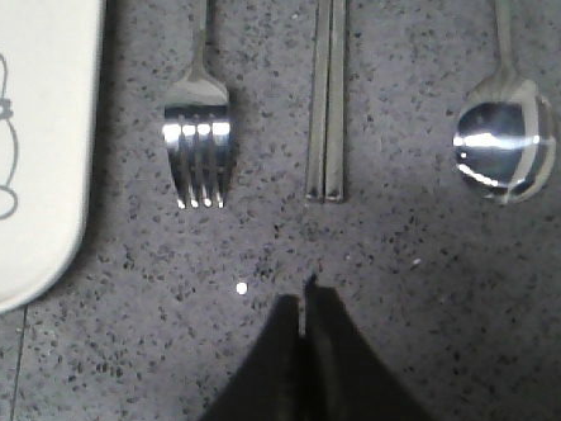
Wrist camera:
The alignment correction needed for the fork located at (199, 132) in the gripper's frame is 0.039 m left and 0.003 m up.
Relative to the gripper, the spoon located at (504, 138) is on the right.
The distance separating the chopsticks located at (331, 56) from the fingertips is 0.151 m.
